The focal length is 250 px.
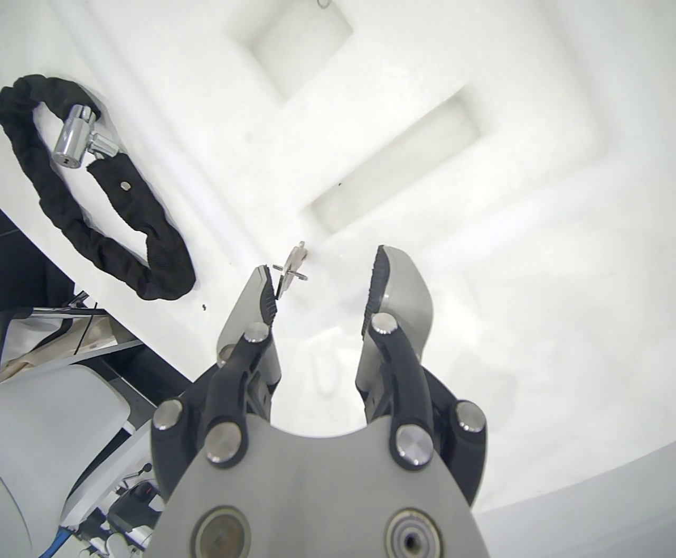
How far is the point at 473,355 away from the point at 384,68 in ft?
0.63

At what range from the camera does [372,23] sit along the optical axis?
4.11 inches

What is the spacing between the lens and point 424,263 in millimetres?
140

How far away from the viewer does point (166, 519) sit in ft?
0.14

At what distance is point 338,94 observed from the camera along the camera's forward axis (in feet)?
0.39

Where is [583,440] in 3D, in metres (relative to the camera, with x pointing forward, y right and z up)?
(0.184, 0.209, -0.138)

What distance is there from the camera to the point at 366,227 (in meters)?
0.14

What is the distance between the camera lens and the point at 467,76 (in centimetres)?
10.1

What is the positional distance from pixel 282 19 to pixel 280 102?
1.44 inches

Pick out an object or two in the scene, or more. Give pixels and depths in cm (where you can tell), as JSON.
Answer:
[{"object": "tray", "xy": [529, 238], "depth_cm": 13.2}, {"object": "key", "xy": [291, 266]}]

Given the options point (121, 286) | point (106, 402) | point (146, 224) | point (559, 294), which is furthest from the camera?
point (106, 402)

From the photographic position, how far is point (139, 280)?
23.6 cm

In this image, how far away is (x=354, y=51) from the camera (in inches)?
4.34

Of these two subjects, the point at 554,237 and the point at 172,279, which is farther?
the point at 172,279

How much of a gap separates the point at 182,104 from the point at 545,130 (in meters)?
0.18

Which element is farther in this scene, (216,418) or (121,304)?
(121,304)

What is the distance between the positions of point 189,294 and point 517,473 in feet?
1.19

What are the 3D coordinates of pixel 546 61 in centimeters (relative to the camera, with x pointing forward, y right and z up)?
(9.0, 8.8, 8.6)
